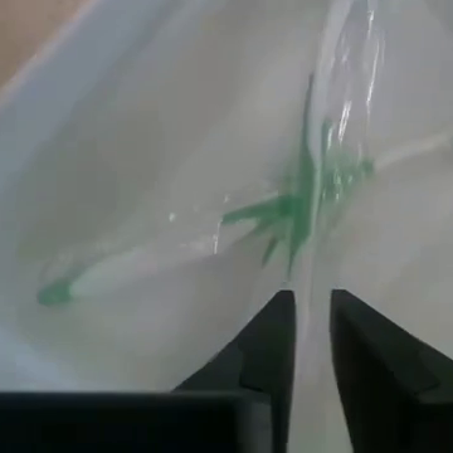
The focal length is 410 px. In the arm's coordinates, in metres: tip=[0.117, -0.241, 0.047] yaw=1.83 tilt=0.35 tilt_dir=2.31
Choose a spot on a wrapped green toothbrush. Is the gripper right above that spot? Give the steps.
Wrapped green toothbrush: at (303, 214)
Spot straight below the gripper: (265, 254)
Offset right in the picture ≈ 0.016 m
Offset up in the picture ≈ 0.016 m
Picture right, in the arm's axes = (cos(yaw), sin(yaw)) = (cos(1.83), sin(1.83)) = (-0.256, 0.967)
Picture up, in the arm's axes = (-sin(yaw), cos(yaw)) = (-0.967, -0.256)
Move = offset right · picture right + offset up · picture up = 0.016 · (-0.256, 0.967) + 0.016 · (-0.967, -0.256) = (-0.020, 0.011) m
New position = tip + move = (0.117, -0.241) + (-0.020, 0.011) = (0.097, -0.230) m
Distance to move = √((-0.020)² + 0.011²) = 0.023 m
Lined up (within 0.02 m)? 0.023 ≥ 0.02, so no
